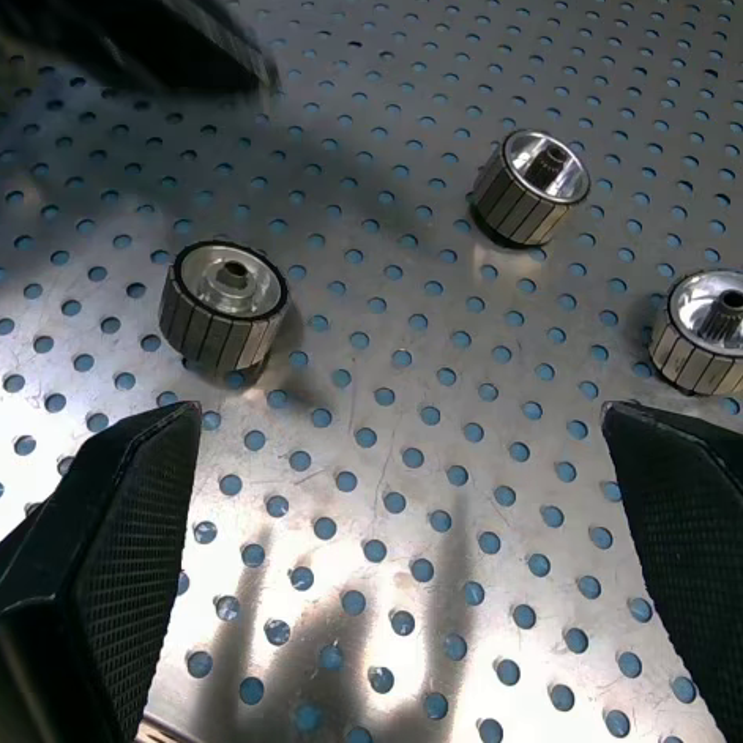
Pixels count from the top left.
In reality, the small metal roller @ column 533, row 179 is 39 mm wide.
